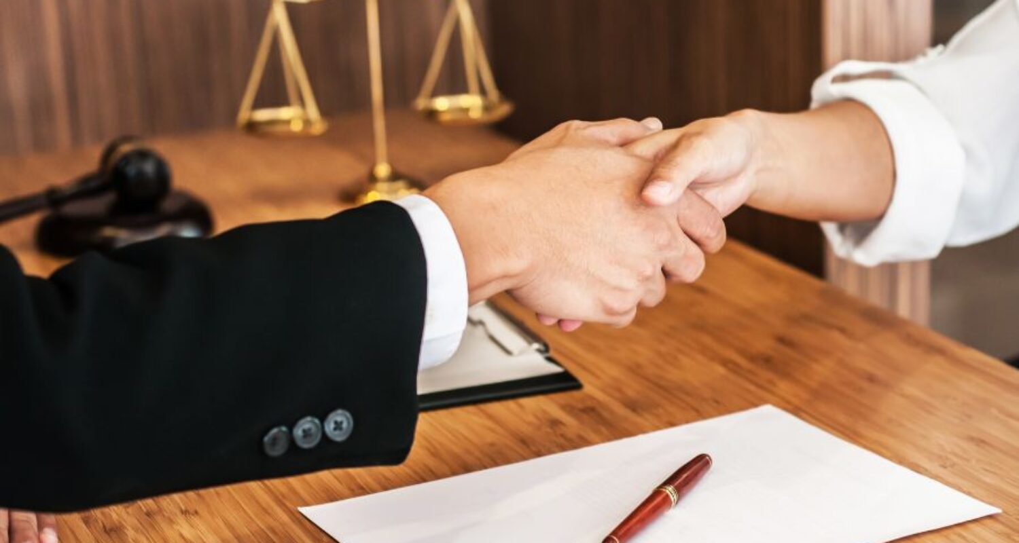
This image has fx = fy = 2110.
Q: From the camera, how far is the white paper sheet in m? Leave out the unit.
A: 1.16
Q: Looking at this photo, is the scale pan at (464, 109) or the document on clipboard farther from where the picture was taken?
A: scale pan
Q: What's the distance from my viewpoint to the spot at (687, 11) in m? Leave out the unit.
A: 1.61
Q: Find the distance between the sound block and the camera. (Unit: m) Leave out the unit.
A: 1.61
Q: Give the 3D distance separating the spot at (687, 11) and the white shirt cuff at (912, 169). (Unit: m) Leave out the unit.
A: 0.26
